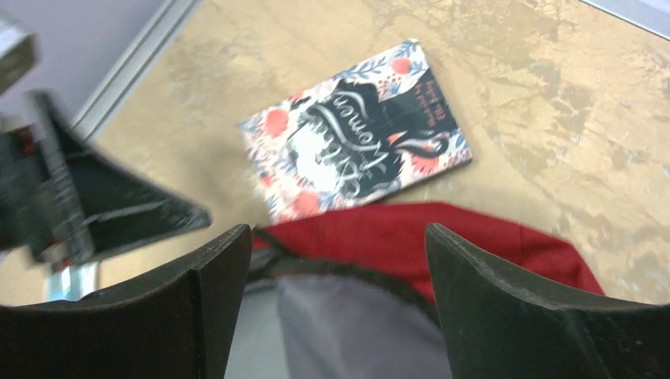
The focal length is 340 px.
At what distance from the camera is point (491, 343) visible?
0.279 feet

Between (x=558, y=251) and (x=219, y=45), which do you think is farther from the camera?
(x=219, y=45)

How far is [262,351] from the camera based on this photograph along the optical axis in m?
0.325

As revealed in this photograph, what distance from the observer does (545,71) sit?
330 mm

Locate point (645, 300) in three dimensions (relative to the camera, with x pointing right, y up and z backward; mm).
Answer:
(252, -87, -282)

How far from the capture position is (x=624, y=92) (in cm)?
31.2

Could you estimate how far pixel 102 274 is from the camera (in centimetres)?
39.4

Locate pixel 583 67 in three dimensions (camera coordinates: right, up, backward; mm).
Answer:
(231, 122, -323)

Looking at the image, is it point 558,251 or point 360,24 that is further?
point 360,24

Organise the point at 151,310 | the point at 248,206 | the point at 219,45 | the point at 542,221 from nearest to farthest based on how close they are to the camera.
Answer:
1. the point at 151,310
2. the point at 542,221
3. the point at 248,206
4. the point at 219,45

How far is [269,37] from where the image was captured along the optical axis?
401 mm

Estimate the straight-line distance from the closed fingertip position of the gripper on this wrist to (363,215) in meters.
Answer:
0.170

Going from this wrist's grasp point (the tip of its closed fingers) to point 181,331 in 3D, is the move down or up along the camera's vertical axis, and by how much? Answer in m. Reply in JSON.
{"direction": "down", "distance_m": 0.018}

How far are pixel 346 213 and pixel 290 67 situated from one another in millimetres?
185

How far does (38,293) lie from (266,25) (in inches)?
16.61

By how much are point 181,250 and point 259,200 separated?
10.6cm

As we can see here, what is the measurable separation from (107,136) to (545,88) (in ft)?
1.640

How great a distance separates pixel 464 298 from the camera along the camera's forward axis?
0.341 feet

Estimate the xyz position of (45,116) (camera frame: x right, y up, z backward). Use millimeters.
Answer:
(-163, 43, -186)

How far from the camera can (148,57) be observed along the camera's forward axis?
0.445 meters

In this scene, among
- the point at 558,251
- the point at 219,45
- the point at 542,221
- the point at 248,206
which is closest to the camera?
the point at 558,251

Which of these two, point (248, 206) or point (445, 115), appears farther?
point (248, 206)

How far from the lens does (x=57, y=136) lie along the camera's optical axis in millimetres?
192

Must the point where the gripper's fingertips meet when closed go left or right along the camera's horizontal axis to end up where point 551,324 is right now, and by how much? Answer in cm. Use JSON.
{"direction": "right", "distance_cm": 3.9}

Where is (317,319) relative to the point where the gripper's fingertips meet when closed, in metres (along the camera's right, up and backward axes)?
(-0.016, -0.075, -0.100)

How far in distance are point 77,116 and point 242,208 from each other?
293 millimetres

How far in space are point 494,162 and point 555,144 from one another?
0.184ft
